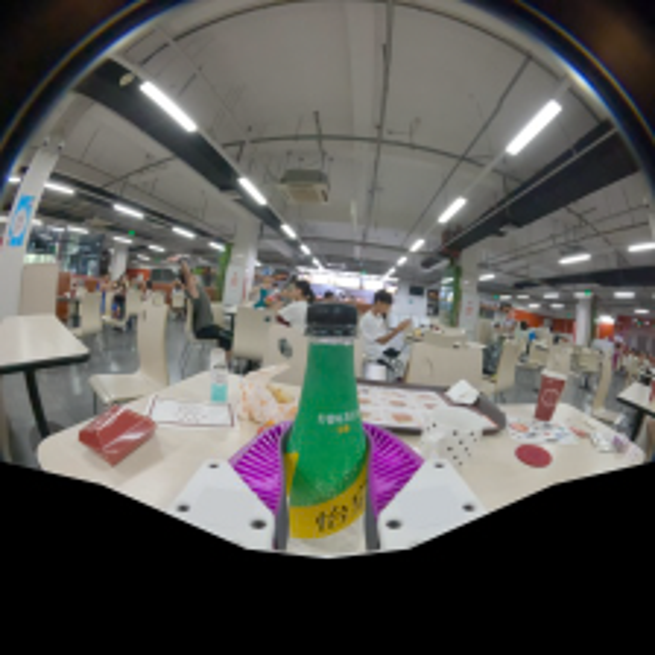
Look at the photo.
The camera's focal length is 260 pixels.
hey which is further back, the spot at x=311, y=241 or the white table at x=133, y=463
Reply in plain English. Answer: The spot at x=311, y=241 is more distant.
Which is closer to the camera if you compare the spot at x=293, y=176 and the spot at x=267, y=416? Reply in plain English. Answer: Going with the spot at x=267, y=416.
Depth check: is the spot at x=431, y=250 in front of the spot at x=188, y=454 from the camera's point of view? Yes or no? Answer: no
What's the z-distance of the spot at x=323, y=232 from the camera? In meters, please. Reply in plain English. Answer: About 7.18 m from the camera.
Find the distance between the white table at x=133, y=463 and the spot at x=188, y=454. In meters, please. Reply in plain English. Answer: Approximately 0.08 m.
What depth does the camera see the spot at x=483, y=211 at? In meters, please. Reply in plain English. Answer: It's 4.50 m away.
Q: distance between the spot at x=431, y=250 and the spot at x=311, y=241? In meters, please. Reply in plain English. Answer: About 3.80 m apart.
